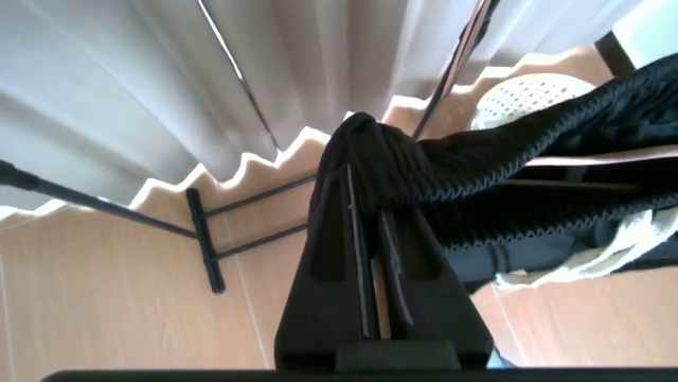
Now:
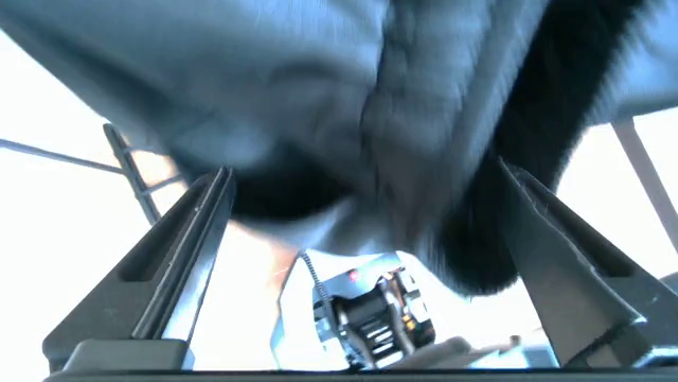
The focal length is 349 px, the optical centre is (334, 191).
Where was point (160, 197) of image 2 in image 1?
[225, 264]
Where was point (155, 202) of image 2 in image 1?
[221, 269]
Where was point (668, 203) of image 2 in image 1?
out of view
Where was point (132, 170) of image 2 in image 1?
[205, 234]
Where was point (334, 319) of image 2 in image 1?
out of view
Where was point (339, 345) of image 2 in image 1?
out of view
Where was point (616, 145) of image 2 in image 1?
out of view
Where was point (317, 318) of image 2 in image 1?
out of view
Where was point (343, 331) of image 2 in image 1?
out of view
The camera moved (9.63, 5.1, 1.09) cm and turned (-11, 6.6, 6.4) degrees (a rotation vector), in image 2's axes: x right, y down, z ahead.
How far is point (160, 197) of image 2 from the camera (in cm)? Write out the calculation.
Match in image 1: (225, 264)
Lens distortion: small
Without the rotation = (225, 264) rotated by (11, -6.6, -6.4) degrees = (188, 212)
Parallax in x = 188 − 160 = 28 px
Pixels from centre = 188 − 334 = -146 px
Depth = (focal length × move right − pixels from centre × move ahead) ÷ parallax = (349 × 9.63 − (-146) × 1.09) ÷ 28 = (3360.87 − (-159.14)) ÷ 28 = 3520.01 ÷ 28 = 125.7 cm
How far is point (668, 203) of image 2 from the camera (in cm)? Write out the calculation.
Match in image 1: out of view, so can't triangulate
Estimated depth ≈ 125.2 cm
